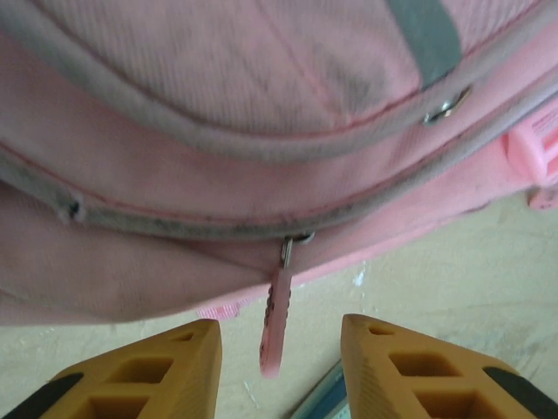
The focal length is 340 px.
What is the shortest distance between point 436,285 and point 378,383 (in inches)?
5.72

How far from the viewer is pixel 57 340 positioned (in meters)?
0.135

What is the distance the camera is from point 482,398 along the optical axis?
56 millimetres

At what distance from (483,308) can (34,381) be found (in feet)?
0.776

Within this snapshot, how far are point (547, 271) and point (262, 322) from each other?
0.187 m

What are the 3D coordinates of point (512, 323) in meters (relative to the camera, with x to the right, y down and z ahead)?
(0.155, 0.075, 0.222)

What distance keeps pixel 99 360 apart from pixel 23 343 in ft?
0.295

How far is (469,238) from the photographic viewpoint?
185 mm

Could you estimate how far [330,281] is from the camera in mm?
166

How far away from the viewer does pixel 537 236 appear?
0.202 metres

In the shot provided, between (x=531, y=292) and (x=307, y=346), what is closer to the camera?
(x=307, y=346)

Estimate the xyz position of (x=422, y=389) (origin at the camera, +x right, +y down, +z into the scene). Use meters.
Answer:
(0.025, 0.031, 0.059)

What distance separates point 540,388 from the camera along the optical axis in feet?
0.850

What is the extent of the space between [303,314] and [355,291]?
29 millimetres

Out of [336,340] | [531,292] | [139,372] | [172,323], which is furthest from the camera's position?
[531,292]

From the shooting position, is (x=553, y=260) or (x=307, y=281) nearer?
(x=307, y=281)

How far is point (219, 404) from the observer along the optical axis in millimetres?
169

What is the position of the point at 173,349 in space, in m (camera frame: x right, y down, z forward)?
(-0.022, 0.030, 0.074)

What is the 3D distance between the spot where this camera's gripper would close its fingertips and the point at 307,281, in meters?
0.062

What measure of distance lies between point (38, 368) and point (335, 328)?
0.133 meters

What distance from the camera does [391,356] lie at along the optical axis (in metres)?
0.070

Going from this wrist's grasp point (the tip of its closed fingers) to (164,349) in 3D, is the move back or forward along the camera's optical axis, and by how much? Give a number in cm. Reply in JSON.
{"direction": "back", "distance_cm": 1.9}

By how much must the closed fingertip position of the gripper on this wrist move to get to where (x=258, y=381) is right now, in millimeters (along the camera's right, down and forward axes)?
(-11, 53, 79)

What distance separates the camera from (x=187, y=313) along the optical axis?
0.148m

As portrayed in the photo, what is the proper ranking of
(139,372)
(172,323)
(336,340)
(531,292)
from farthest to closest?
(531,292)
(336,340)
(172,323)
(139,372)

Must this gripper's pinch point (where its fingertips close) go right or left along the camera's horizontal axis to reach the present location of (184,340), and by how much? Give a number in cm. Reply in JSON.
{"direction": "left", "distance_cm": 2.4}

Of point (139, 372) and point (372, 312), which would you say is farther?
point (372, 312)
